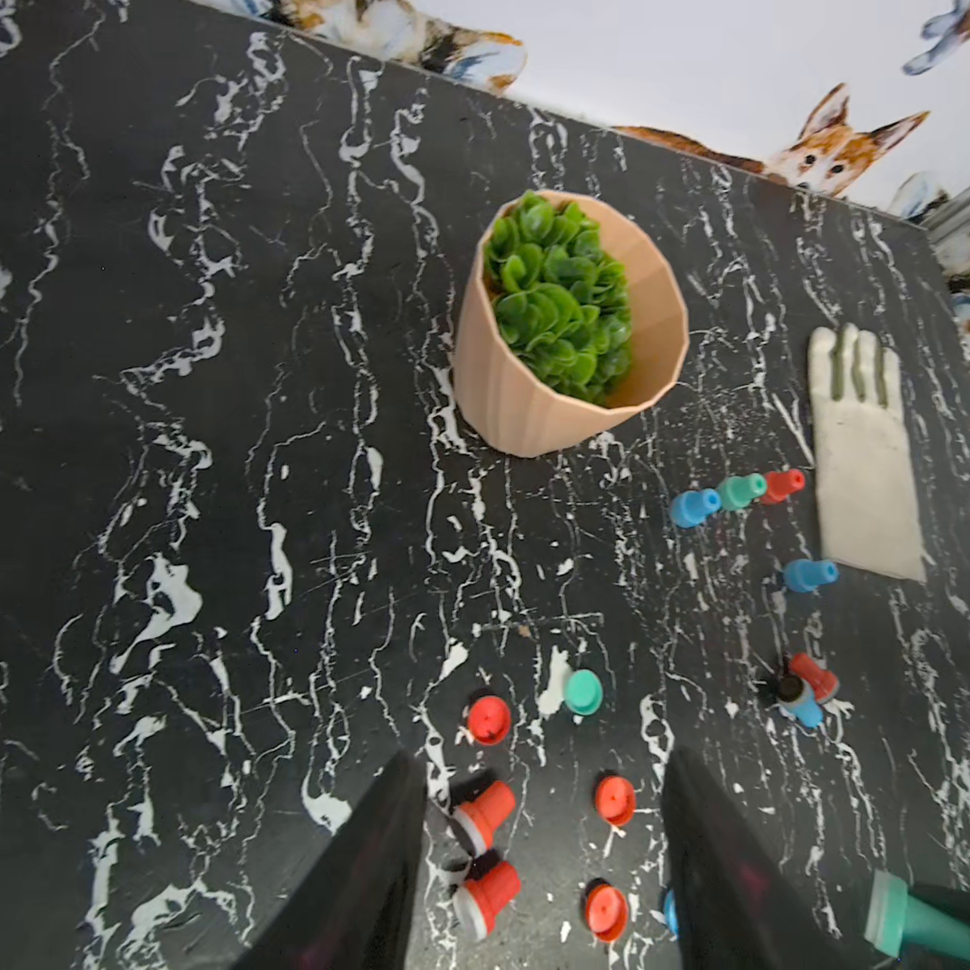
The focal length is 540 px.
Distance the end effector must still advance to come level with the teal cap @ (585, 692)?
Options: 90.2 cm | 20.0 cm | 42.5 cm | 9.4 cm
20.0 cm
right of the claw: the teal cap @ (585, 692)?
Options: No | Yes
Yes
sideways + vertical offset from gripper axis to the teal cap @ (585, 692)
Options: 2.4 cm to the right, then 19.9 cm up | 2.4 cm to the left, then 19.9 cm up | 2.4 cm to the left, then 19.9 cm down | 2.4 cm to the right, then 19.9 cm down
2.4 cm to the right, then 19.9 cm down
